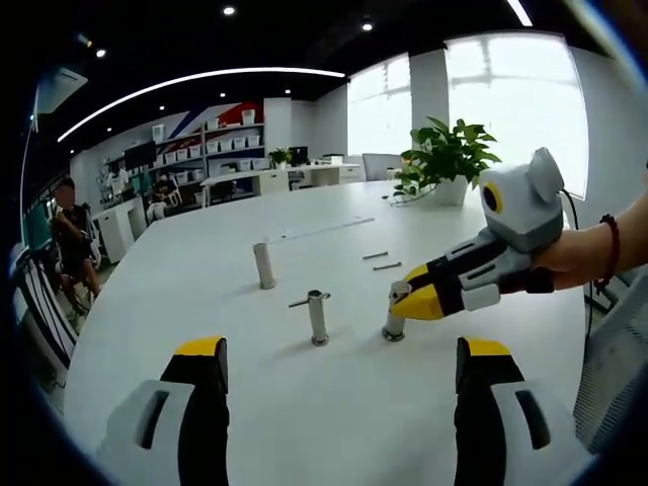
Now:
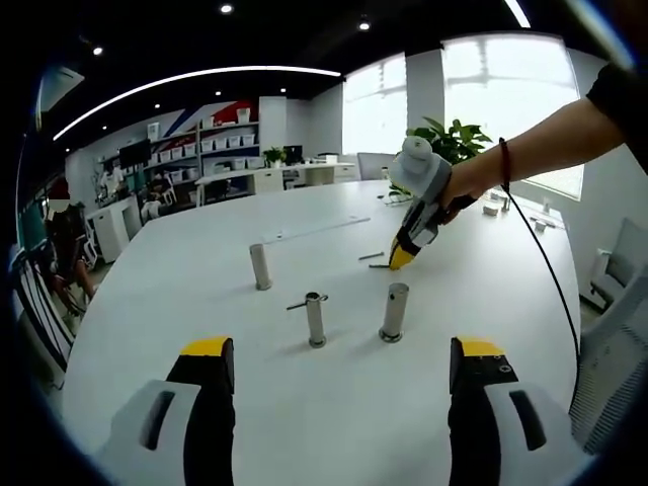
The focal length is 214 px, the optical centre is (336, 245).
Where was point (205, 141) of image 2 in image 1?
[210, 142]
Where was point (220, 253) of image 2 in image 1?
[224, 253]
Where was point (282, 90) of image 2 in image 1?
[287, 91]
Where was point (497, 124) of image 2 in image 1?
[500, 123]
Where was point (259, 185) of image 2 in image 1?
[265, 186]
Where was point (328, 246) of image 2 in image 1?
[332, 246]
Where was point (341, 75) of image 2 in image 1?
[345, 76]
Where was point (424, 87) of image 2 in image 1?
[428, 87]
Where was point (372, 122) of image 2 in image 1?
[376, 122]
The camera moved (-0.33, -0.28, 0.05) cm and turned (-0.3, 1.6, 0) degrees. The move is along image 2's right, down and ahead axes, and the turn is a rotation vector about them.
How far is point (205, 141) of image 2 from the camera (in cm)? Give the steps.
In image 1: (210, 142)
Lens distortion: too large to triangulate
Estimated depth ≈ 393.6 cm
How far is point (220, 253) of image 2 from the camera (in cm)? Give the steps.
In image 1: (224, 253)
Lens distortion: too large to triangulate
Estimated depth ≈ 40.1 cm
